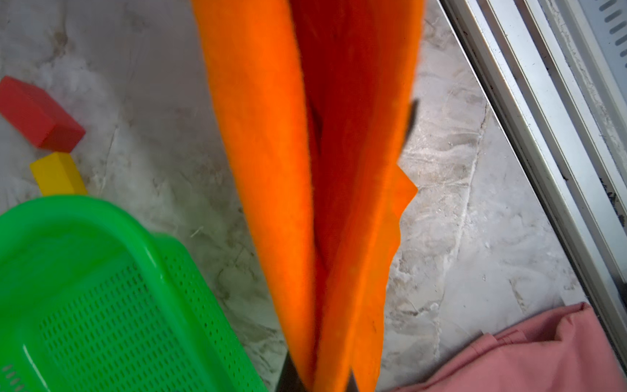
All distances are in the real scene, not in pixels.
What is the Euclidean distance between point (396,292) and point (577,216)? Around 19.5cm
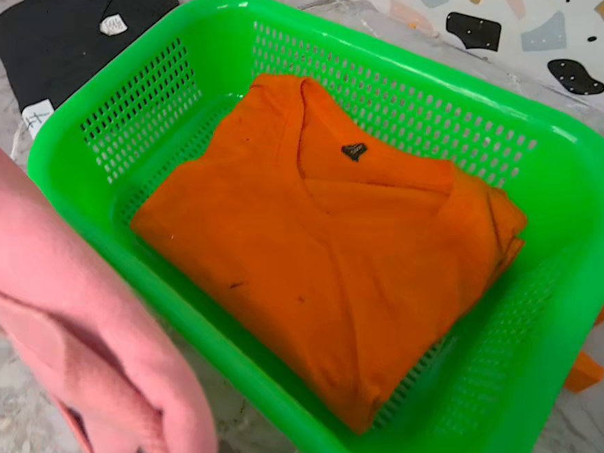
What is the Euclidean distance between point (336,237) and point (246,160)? Around 9.9cm
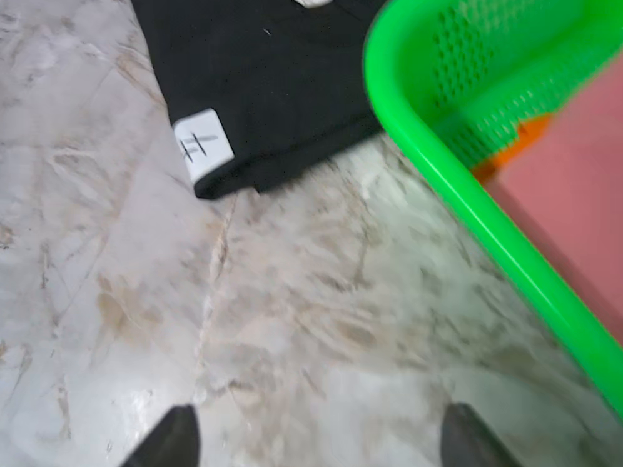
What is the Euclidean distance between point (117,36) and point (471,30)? Around 30.6cm
